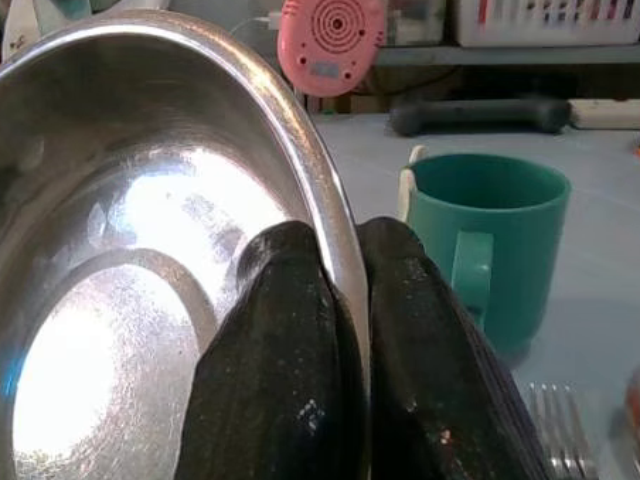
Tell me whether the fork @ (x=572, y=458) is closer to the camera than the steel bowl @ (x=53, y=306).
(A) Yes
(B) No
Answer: B
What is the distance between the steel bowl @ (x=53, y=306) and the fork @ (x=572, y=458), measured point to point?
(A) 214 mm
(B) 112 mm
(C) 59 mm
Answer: A
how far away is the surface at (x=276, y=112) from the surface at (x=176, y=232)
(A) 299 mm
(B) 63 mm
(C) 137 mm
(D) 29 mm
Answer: B
